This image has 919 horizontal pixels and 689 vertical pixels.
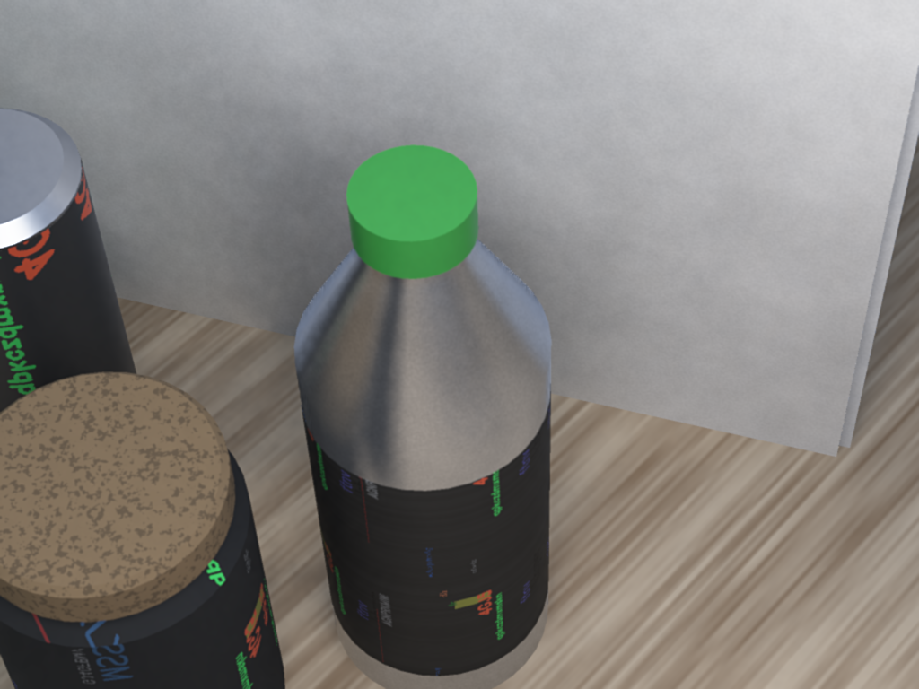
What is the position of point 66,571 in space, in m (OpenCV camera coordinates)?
(-0.093, 0.054, 0.470)

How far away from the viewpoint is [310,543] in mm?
611

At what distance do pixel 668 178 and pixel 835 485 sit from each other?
12.8 centimetres

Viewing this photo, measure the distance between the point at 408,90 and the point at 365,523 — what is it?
0.412ft

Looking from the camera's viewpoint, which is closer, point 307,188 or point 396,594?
point 396,594

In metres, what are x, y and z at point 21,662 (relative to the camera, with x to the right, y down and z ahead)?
(-0.111, 0.080, 0.500)

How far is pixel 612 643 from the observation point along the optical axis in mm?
586

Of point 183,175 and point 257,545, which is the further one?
point 183,175

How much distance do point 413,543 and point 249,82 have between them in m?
0.149

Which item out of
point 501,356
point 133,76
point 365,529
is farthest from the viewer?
point 133,76

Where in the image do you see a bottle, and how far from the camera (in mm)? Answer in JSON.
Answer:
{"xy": [428, 433], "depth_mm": 475}

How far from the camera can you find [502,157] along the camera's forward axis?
564 mm

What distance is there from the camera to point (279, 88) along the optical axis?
569mm

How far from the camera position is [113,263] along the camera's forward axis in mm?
660

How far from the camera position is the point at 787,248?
21.98 inches

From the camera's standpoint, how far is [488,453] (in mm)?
486

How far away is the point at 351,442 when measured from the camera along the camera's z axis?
0.483m

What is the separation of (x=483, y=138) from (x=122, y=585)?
17.1cm
